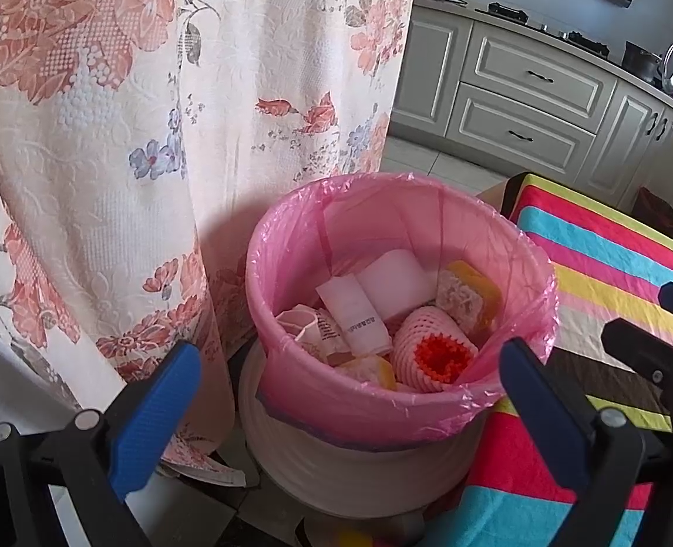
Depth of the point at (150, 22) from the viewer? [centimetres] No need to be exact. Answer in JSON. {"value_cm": 11}
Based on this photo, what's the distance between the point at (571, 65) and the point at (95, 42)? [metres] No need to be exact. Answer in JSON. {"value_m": 1.81}
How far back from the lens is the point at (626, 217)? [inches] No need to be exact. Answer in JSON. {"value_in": 19}
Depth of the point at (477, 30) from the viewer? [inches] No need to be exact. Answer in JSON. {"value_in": 51}
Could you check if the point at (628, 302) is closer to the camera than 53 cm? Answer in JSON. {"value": true}
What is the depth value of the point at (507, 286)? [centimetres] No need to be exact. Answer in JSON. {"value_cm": 31}
